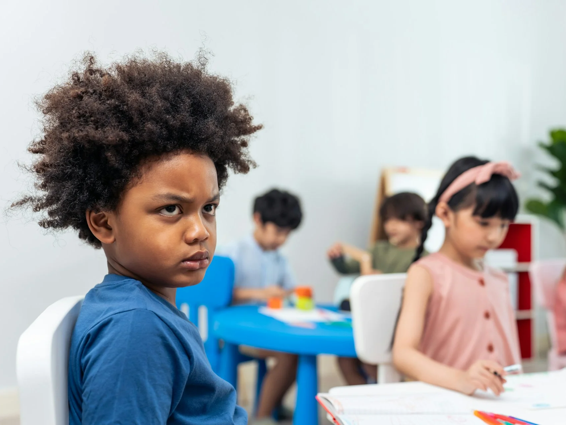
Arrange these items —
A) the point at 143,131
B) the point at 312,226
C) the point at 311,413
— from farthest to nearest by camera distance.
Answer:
1. the point at 312,226
2. the point at 311,413
3. the point at 143,131

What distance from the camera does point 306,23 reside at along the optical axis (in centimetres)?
365

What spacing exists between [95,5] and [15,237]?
75 cm

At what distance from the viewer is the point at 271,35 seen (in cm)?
349

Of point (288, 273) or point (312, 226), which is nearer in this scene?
point (288, 273)

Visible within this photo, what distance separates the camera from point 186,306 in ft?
8.11

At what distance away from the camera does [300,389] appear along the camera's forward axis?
1.94m

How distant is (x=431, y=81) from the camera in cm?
429

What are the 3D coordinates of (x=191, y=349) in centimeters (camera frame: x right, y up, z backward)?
(-12, -18, -73)

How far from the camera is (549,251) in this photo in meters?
4.90

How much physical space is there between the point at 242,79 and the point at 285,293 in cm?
134

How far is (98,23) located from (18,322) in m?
0.86

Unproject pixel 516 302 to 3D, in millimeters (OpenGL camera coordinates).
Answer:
(1799, -695, -4271)

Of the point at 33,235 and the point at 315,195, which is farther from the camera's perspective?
the point at 315,195

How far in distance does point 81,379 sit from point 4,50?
109 cm

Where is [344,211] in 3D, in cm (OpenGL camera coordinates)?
(43, 1, -386)

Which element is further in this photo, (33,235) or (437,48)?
(437,48)

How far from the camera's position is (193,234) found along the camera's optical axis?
78 cm

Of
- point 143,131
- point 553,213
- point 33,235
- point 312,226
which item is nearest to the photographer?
point 143,131

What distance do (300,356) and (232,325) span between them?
26 centimetres

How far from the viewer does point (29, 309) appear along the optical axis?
144 centimetres

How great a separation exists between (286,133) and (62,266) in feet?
7.16

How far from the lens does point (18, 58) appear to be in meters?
1.37
